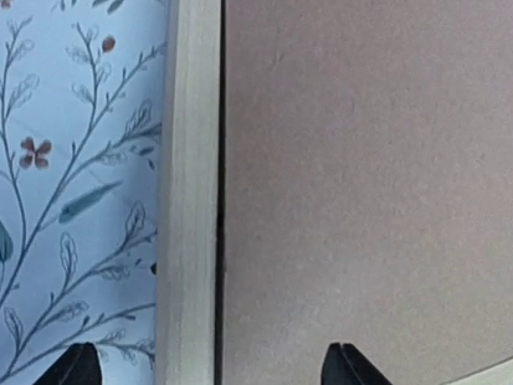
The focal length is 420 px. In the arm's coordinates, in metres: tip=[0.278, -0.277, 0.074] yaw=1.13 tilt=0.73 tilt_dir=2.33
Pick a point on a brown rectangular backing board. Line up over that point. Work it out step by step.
Brown rectangular backing board: pixel (406, 212)
Spot straight below the gripper: (171, 330)
Gap right in the image ~ 0.111 m
Gap up in the image ~ 0.042 m
Image right, in the arm's axes = (cos(yaw), sin(yaw)) = (cos(1.13), sin(1.13)) = (0.427, 0.904)
Image up, in the arm's axes = (-sin(yaw), cos(yaw)) = (-0.904, 0.427)
Move = gap right * image right + gap up * image up = 0.111 * (0.427, 0.904) + 0.042 * (-0.904, 0.427) = (0.009, 0.118) m
Target = tip + move = (0.278, -0.277) + (0.009, 0.118) = (0.287, -0.159) m
Length of the move = sqrt(0.009**2 + 0.118**2) = 0.118 m
Lined up before moving (within 0.02 m)? 0.118 >= 0.02, so no
